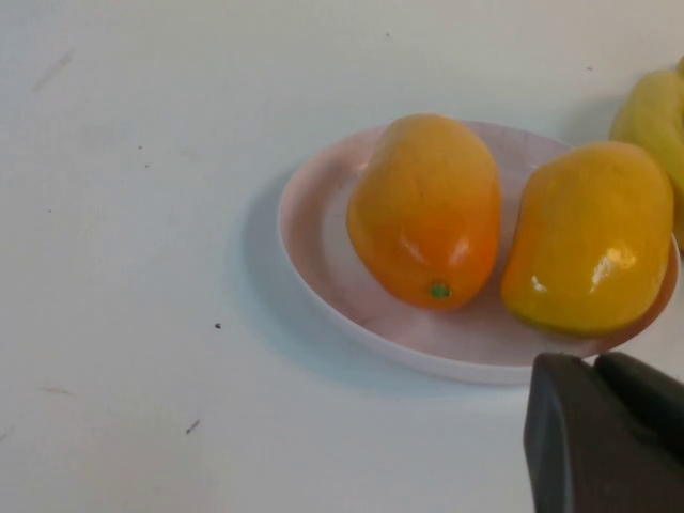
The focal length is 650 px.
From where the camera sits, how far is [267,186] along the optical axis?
36.4 centimetres

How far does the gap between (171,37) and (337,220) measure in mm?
259

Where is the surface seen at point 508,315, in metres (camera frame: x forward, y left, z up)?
(0.292, -0.076, -0.020)

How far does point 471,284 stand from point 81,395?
0.520ft

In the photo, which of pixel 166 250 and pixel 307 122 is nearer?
pixel 166 250

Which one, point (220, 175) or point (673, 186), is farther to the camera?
point (220, 175)

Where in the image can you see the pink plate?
[322,290]

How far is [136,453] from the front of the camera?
23.7 centimetres

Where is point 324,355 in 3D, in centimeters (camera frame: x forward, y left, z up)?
(27.4, 0.6, -3.6)

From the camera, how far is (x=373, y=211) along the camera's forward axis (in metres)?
0.268

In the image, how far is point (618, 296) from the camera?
0.829 ft

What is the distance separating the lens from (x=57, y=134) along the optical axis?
1.300 feet

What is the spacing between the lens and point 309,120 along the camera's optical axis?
0.421 m

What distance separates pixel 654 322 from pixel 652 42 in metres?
0.365

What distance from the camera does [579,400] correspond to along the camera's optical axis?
0.294 feet

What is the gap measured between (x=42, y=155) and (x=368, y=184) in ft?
0.690

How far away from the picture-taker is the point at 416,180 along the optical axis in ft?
0.872

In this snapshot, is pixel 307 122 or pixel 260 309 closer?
pixel 260 309
